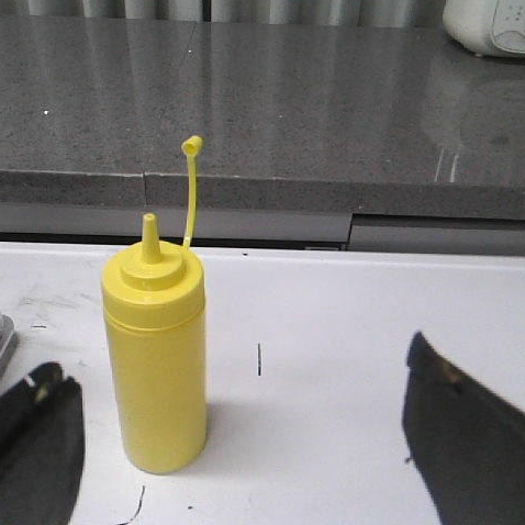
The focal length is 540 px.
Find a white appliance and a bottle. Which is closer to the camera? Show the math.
White appliance: at (512, 24), depth ≈ 81.7 cm
Bottle: at (156, 372), depth ≈ 32.4 cm
Depths: 32.4 < 81.7
Closer: bottle
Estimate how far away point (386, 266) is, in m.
0.59
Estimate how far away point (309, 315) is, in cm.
52.7
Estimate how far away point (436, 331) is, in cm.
51.3
